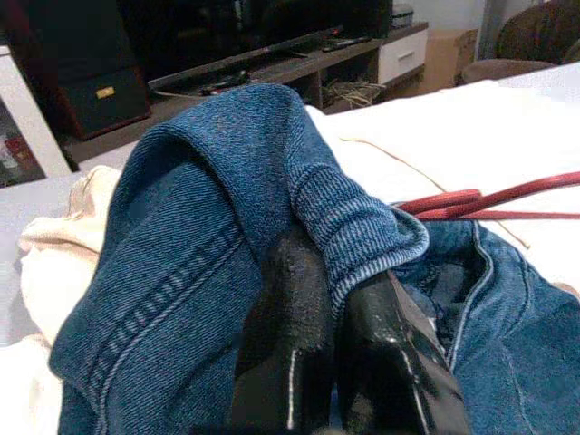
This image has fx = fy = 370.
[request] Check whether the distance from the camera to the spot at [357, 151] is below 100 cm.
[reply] yes
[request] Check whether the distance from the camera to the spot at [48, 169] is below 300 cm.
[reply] yes
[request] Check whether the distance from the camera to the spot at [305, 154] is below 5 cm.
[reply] no
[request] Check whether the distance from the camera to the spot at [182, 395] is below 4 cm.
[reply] no
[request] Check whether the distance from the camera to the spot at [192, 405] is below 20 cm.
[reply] yes
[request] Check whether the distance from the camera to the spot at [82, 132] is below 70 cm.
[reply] no
